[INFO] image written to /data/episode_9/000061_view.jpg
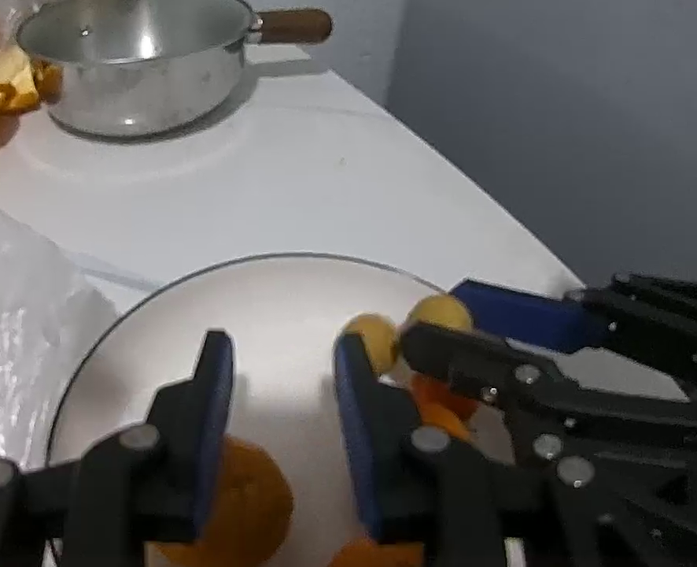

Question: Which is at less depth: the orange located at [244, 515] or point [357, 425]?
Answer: point [357, 425]

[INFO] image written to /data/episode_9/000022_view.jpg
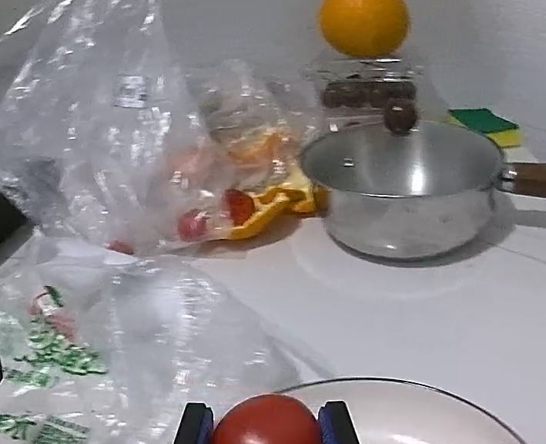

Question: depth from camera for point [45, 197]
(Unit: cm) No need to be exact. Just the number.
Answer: 45

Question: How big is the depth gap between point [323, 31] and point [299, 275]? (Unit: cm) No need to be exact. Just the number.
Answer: 12

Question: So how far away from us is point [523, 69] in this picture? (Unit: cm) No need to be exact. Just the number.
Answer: 55

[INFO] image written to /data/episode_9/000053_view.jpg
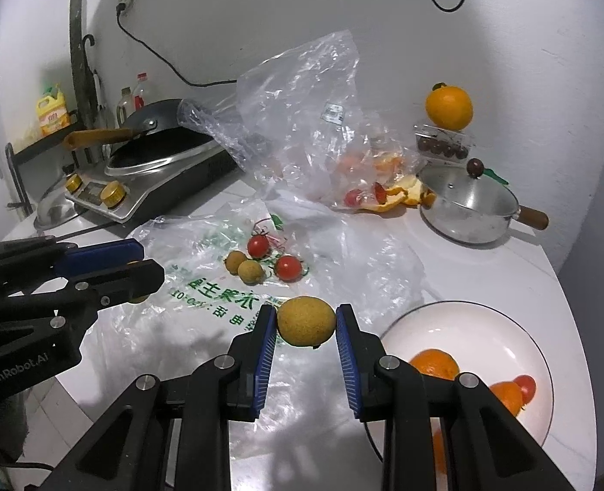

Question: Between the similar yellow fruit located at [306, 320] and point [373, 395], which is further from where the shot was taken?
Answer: similar yellow fruit located at [306, 320]

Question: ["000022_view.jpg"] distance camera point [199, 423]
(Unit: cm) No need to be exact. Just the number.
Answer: 10

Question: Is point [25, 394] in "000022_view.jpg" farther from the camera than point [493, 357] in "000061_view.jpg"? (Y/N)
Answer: Y

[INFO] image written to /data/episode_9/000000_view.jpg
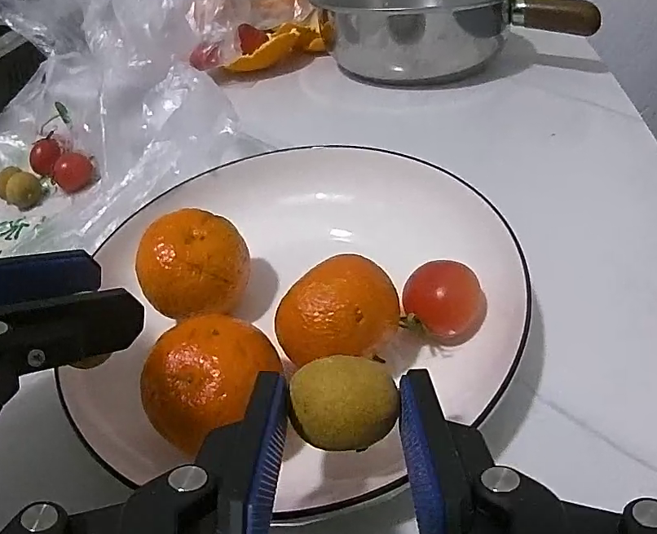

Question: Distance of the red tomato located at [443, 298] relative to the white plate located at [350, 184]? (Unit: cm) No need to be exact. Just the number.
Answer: 9

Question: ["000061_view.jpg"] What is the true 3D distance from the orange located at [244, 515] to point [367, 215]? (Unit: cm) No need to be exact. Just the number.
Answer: 19

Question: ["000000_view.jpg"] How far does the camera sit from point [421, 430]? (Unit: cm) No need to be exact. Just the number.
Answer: 9

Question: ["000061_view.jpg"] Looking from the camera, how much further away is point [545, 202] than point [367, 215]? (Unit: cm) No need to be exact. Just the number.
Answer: 27

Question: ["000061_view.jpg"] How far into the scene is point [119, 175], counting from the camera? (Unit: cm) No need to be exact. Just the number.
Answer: 25

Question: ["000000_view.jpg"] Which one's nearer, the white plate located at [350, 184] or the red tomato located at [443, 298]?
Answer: red tomato

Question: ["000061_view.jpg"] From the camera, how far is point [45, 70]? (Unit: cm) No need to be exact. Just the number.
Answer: 23

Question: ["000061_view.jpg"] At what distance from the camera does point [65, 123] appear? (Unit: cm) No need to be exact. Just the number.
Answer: 26

